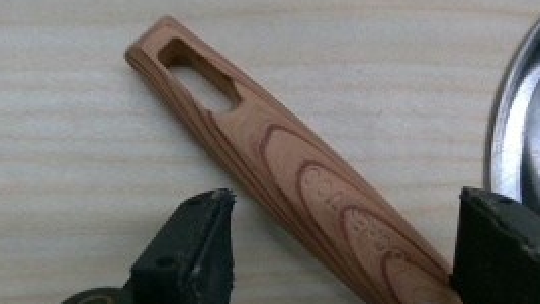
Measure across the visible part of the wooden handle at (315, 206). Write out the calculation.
Real size ≈ 2.3 cm
Opposite edges: (292, 232), (351, 168)
Size in the image = √((351 - 292)² + (232 - 168)²) = 87 px
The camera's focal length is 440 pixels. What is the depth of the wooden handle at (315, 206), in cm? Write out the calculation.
Distance = focal length × real size / size in the image = 440 × 2.3 / 87 = 11.6 cm
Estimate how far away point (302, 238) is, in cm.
11.6
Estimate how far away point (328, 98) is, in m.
0.130
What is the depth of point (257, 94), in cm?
11.7
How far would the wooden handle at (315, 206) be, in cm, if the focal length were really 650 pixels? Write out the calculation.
Distance = focal length × real size / size in the image = 650 × 2.3 / 87 = 17.2 cm
